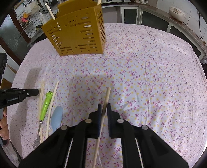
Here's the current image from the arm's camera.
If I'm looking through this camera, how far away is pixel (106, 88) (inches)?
From where the picture was taken, pixel (106, 88) is about 6.4 in away.

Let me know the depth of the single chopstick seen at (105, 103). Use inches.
Looking through the camera, the single chopstick seen at (105, 103) is about 4.9 in away.

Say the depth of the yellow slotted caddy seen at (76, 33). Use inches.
The distance between the camera and the yellow slotted caddy seen at (76, 33) comes out to 6.0 in.

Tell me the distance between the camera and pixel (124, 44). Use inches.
The z-distance from the camera to pixel (124, 44) is 8.3 in.

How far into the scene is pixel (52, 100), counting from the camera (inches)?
Relative to the camera, pixel (52, 100) sits at a depth of 6.4 in.

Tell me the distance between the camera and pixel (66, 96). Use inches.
Along the camera's viewing axis, pixel (66, 96) is 6.5 in out.

